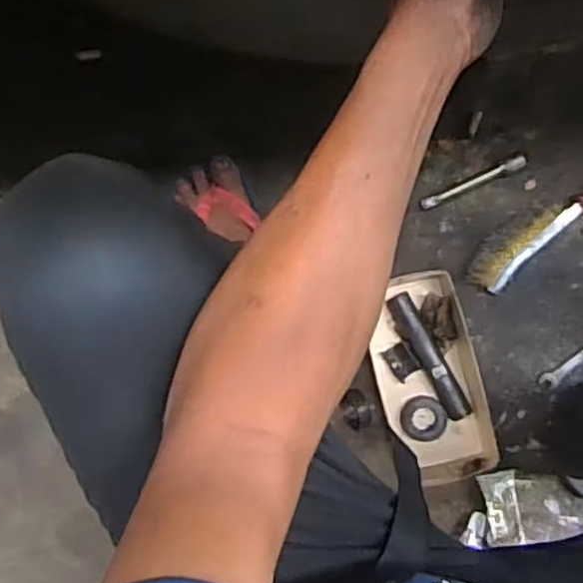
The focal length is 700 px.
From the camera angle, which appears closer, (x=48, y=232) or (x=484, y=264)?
(x=48, y=232)

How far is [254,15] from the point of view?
569 mm

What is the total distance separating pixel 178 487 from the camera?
0.295 meters

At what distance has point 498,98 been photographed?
829mm

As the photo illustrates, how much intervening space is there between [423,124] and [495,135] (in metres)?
0.469

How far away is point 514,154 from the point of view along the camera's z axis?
0.805m

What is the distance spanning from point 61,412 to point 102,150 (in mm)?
566

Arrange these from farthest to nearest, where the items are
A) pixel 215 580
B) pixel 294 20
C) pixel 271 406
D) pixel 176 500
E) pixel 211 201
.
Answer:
pixel 211 201 → pixel 294 20 → pixel 271 406 → pixel 176 500 → pixel 215 580

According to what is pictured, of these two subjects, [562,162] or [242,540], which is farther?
[562,162]

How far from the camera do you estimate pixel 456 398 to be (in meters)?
0.783

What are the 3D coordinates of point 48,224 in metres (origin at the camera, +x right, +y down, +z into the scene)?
(-0.117, -0.032, 0.330)

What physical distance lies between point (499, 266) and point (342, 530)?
0.454 m

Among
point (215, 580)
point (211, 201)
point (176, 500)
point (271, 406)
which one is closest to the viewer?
point (215, 580)

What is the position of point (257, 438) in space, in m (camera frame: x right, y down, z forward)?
(-0.016, 0.068, 0.318)

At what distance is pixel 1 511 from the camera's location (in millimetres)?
807

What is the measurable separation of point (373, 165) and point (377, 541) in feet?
0.775

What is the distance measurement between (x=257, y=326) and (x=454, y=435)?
54.1cm

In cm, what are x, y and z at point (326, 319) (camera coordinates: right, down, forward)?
(1.7, 1.4, 34.5)

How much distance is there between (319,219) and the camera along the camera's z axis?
13.96 inches

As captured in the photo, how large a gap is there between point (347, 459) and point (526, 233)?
0.435m

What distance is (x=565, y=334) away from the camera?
807mm

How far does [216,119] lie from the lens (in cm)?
85.5
